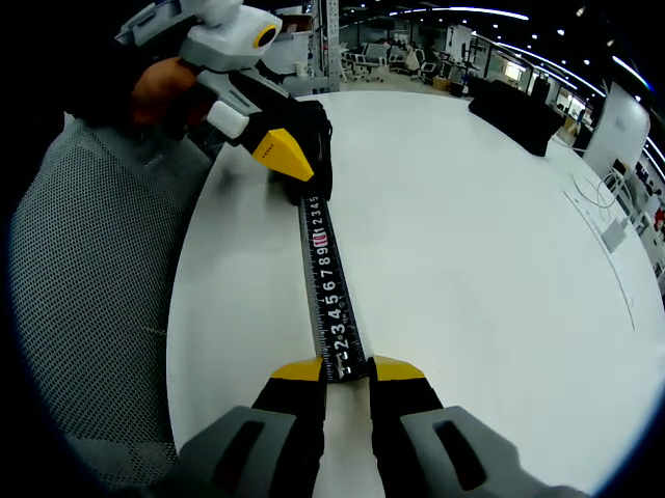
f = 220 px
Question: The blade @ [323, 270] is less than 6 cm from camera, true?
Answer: No

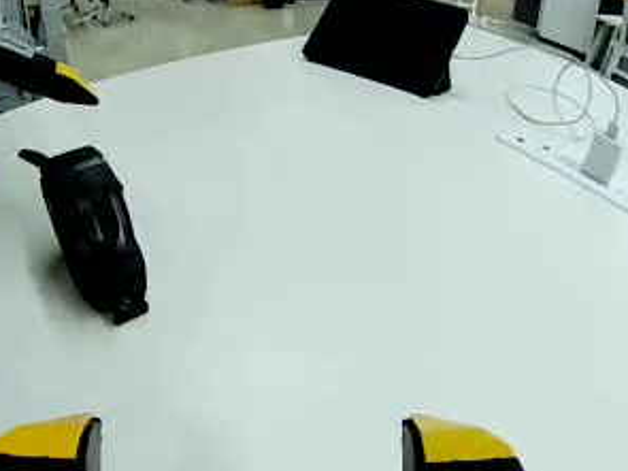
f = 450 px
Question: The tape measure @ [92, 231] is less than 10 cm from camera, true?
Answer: No

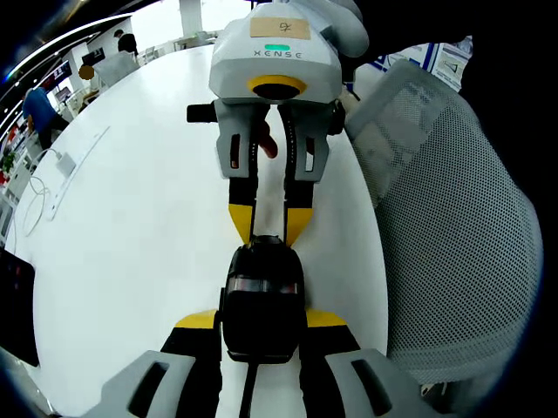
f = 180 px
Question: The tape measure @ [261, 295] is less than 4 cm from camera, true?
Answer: No

